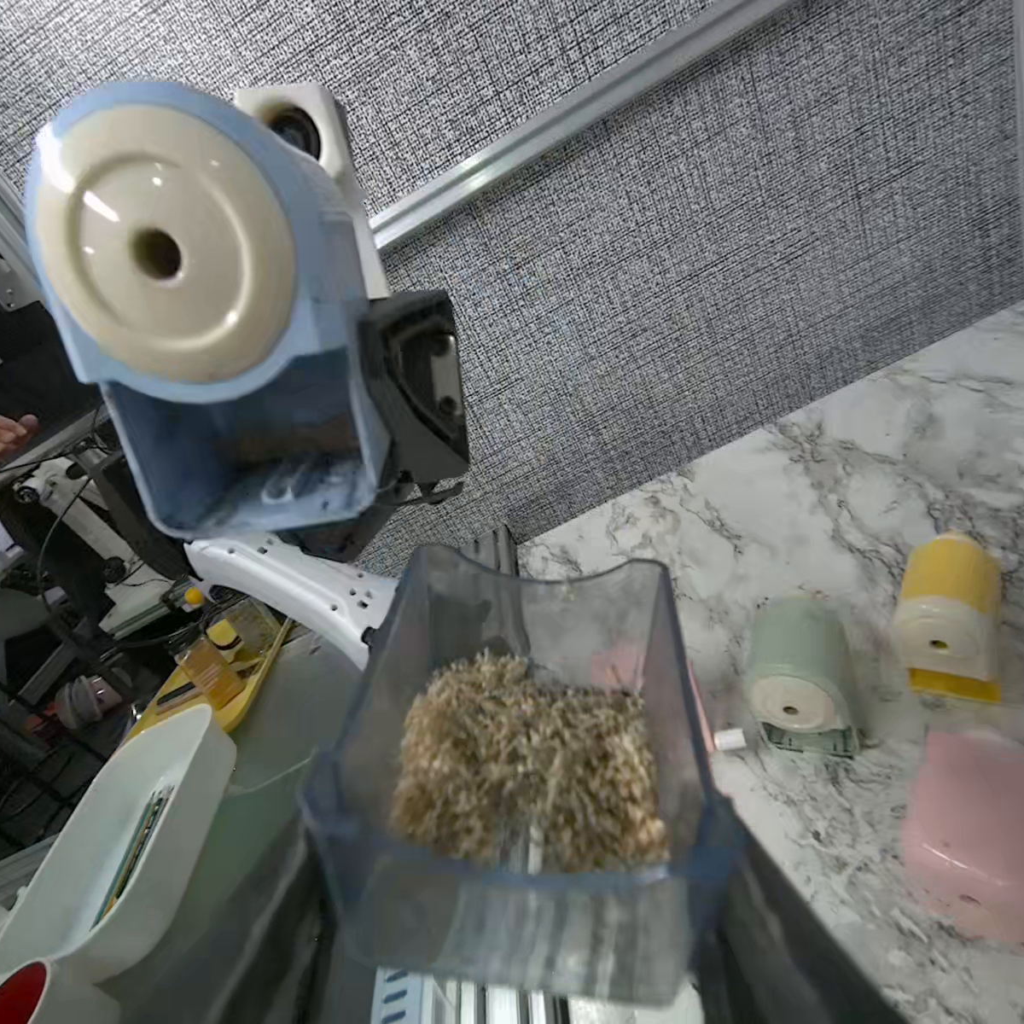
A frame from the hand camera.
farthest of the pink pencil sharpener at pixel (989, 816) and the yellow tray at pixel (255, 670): The yellow tray.
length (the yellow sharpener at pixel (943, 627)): 10 cm.
